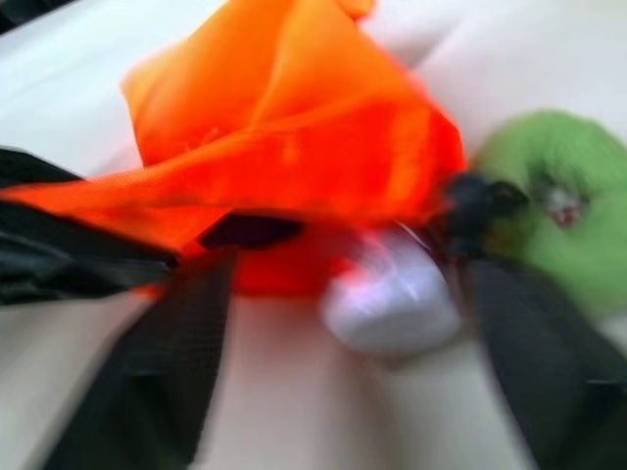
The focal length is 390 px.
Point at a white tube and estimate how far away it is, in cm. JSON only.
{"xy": [392, 299], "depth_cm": 9.5}
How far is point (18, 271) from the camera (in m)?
0.082
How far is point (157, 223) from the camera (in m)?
0.089
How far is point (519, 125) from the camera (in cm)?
11.8
